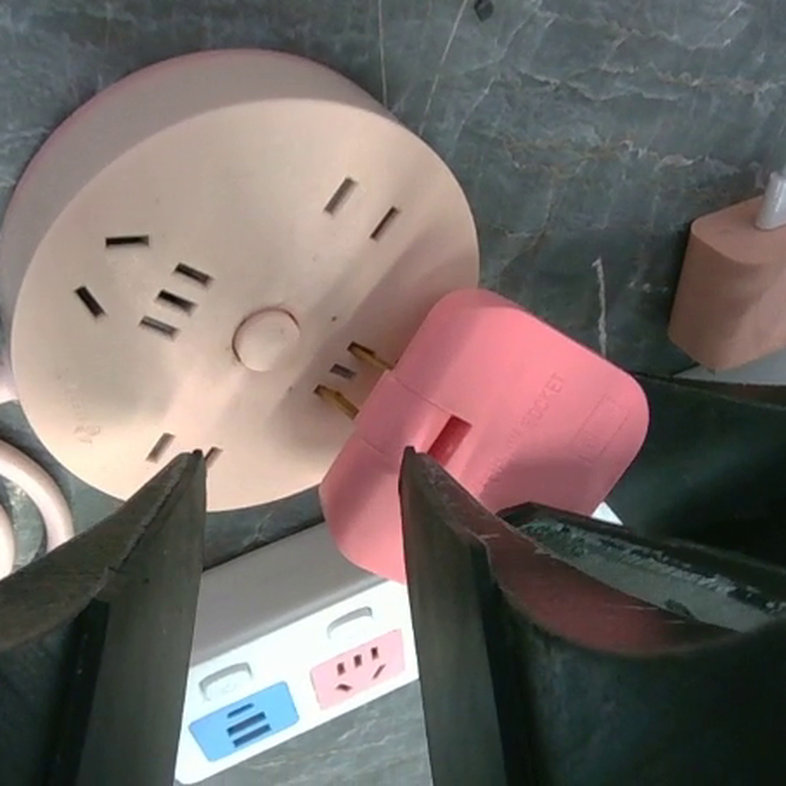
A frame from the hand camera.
Taking the top-left corner as the origin, which would have the minimum y pixel coordinate, the pink plug or the white power strip? Answer in JSON.
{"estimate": "the pink plug"}

Would the left-right distance between the white power strip and the pink plug start shrinking if the white power strip rolled toward the right of the picture? Answer in JSON.
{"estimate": "yes"}

If someone named the wrong side of the white power strip for the pink plug from the camera's view, which side would a correction say: left or right? Answer in JSON.
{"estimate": "right"}

Should the photographer's focus distance for the white power strip be set nearer or farther compared with that for the round pink socket hub? Answer in JSON.
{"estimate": "farther"}

If the white power strip were perfectly sharp in this shot, would any blur on the pink plug come from it being in front of the focus or behind the focus? Answer in JSON.
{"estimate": "in front of the focus"}

Should a planner that only sees the right half of the picture be able to grasp the round pink socket hub? Answer in JSON.
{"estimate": "no"}

